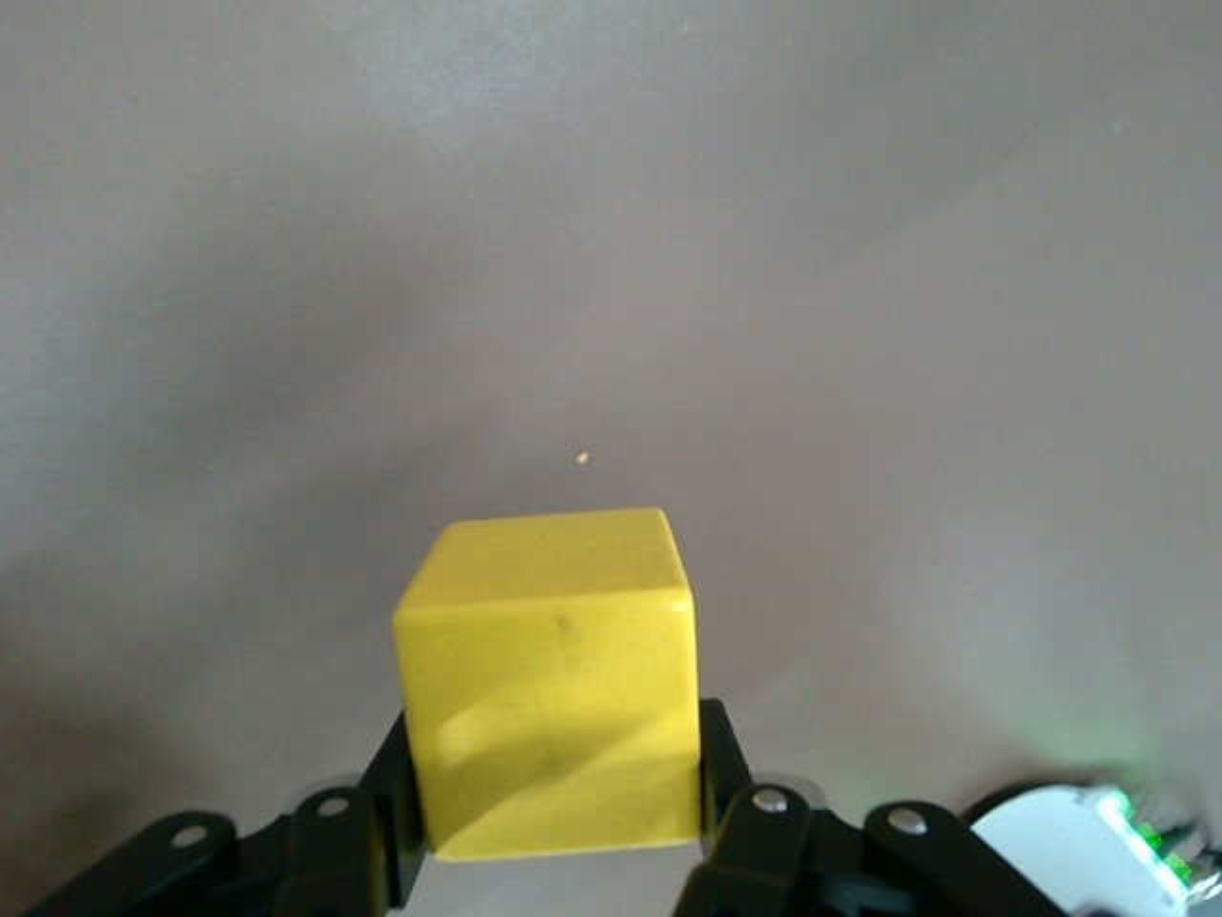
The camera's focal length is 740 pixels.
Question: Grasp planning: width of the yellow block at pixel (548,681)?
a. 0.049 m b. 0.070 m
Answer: a.

